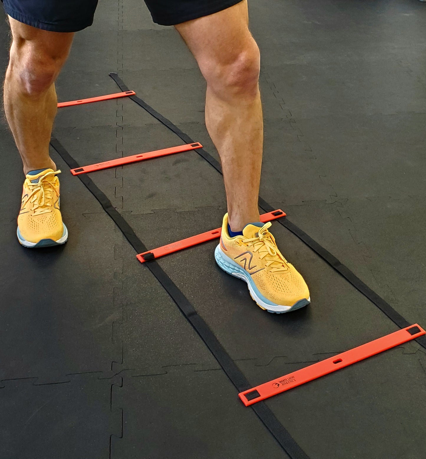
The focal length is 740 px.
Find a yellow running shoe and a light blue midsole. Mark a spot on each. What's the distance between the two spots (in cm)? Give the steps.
Yellow running shoe: at (262, 268), depth: about 186.0 cm
Light blue midsole: at (240, 270), depth: about 190.4 cm
Offset across the image: about 5.4 cm
Depth offset = 190.4 - 186.0 = 4.4 cm
Distance = sqrt(offset across the image^2 + depth offset^2) = sqrt(5.4^2 + 4.4^2) = 7.0 cm
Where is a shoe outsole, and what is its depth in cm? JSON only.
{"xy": [246, 278], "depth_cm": 189.2}
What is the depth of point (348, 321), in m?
1.80
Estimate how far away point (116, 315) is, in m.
1.81
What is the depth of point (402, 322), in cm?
179.3
